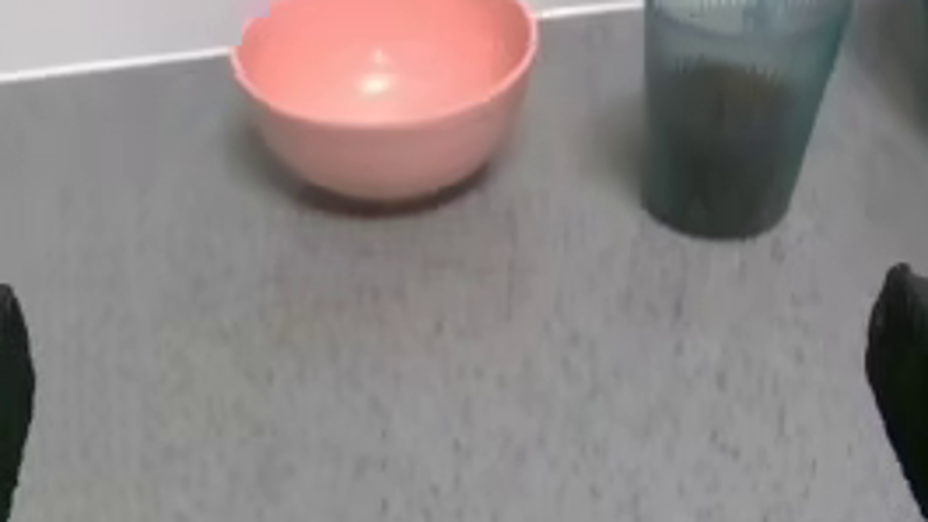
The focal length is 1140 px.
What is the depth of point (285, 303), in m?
0.53
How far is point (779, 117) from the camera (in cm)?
47.5
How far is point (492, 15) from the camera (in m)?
0.58
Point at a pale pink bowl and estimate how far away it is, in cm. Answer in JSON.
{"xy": [386, 54], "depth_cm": 61.6}
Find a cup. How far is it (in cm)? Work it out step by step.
Location: (744, 1)
Edge pixels: (647, 91), (822, 94)
Size in the image = √((822 − 647)² + (94 − 91)²) = 175 px
Real size ≈ 7.2 cm
Distance = focal length × real size / size in the image = 1140 × 7.2 / 175 = 46.9 cm
